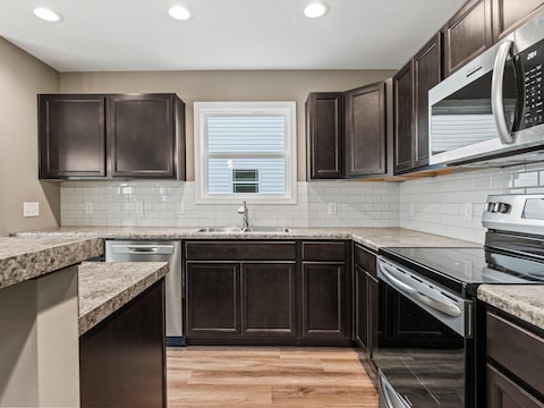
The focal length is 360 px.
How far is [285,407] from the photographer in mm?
2091

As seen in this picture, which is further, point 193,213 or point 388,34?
point 193,213

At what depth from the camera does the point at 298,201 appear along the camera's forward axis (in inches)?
138

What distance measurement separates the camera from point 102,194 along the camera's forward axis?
348 cm

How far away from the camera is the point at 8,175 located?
2.79 m

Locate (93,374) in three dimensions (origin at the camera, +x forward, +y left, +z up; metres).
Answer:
(0.84, 0.42, -0.40)

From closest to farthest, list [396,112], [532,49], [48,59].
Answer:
[532,49] < [396,112] < [48,59]

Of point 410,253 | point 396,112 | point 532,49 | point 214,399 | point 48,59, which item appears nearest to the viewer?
point 532,49

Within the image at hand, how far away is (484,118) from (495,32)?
1.21ft

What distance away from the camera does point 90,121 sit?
313 cm

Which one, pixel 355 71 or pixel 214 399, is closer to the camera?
pixel 214 399

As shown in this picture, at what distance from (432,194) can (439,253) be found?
119 centimetres

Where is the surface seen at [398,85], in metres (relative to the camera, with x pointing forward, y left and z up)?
(2.63, -0.91, 0.86)

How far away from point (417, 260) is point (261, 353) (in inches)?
66.3

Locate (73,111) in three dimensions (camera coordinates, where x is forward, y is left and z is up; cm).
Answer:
(314, 177, 82)

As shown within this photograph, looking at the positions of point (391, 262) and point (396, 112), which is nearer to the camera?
point (391, 262)

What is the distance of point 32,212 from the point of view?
3.05 metres

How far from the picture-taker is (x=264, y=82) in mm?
3478

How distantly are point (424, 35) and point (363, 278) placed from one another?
192 centimetres

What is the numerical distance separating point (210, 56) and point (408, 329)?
2.64m

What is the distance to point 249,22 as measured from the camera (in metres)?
2.56

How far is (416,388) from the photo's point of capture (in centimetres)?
149

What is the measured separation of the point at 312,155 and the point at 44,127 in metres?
2.38
